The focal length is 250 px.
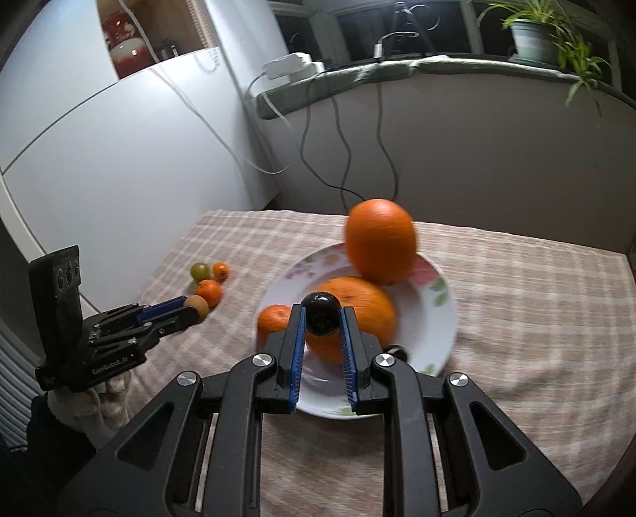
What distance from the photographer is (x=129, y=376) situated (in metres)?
0.236

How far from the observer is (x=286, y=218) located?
40.4cm

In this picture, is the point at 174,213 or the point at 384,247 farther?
the point at 174,213

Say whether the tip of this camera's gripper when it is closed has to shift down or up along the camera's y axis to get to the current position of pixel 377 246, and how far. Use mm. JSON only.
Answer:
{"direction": "up", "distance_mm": 41}

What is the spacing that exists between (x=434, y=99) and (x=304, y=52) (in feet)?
2.973

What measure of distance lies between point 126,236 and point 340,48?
1.277 meters

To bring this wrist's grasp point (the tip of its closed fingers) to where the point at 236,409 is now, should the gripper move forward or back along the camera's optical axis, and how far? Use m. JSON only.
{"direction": "back", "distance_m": 0.074}

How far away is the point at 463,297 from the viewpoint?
208mm

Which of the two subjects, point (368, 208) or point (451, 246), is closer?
point (368, 208)

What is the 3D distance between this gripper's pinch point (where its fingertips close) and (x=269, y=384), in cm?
6.1

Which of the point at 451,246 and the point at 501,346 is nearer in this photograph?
the point at 501,346

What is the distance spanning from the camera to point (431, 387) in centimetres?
6.7

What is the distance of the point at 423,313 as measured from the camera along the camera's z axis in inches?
7.67

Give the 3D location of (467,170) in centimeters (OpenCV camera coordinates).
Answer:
(33.1, -18.3, 45.6)

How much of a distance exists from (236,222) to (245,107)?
401 mm

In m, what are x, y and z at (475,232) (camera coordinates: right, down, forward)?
(0.194, -0.024, 0.260)

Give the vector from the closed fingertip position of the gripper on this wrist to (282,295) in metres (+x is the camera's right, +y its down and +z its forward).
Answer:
(-0.040, 0.009, 0.119)

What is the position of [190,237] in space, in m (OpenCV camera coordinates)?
(-0.274, -0.030, 0.471)

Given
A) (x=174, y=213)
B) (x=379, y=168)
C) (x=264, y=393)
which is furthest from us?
(x=379, y=168)

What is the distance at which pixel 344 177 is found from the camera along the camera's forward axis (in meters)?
0.616

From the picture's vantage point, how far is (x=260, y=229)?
40.3cm

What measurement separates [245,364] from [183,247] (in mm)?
456

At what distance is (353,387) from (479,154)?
1.780ft

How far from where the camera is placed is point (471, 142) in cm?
40.9

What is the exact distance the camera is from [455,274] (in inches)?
9.09

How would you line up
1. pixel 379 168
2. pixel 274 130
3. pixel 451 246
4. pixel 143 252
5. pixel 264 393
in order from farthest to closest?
pixel 274 130
pixel 379 168
pixel 143 252
pixel 451 246
pixel 264 393

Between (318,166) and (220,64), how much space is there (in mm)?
418
